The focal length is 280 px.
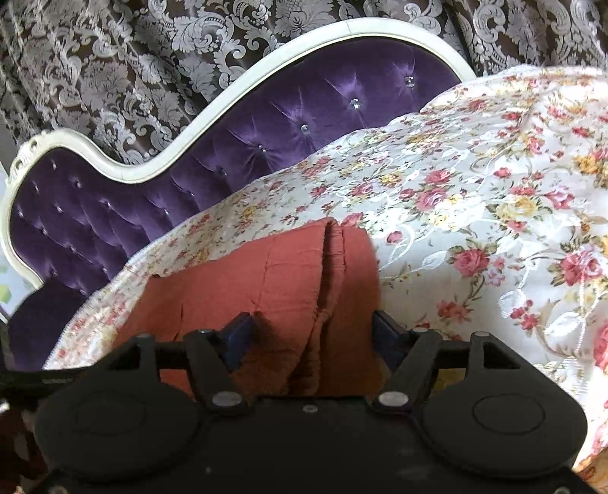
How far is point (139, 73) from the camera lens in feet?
1.505

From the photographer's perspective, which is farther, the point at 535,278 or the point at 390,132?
the point at 390,132

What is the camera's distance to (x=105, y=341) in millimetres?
345

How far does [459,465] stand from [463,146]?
28.7cm

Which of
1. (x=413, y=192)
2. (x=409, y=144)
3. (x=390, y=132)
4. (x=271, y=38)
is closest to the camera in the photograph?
(x=413, y=192)

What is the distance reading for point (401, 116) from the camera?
1.393 ft

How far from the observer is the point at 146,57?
1.443 feet

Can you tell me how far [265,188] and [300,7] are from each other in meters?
0.355

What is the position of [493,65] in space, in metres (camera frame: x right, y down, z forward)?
(0.352, -0.356, 0.379)

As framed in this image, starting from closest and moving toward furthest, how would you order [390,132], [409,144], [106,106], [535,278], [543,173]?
[535,278]
[543,173]
[409,144]
[390,132]
[106,106]

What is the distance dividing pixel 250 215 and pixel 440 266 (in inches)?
11.77

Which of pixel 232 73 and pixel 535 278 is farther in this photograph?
pixel 232 73

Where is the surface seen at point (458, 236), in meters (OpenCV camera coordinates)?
(0.097, -0.008, 0.170)

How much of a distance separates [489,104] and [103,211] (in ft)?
2.893

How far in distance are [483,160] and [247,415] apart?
0.847ft

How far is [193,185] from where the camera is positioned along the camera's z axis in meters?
0.568

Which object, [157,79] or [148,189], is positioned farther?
[148,189]

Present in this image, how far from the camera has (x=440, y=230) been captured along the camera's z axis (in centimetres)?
18.3

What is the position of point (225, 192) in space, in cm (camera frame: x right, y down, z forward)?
(-17.9, -11.6, 55.9)

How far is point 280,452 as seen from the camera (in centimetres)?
4.2

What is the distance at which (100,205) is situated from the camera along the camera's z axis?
0.612 meters

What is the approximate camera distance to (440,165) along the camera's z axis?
9.62 inches

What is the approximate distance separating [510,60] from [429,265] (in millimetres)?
531
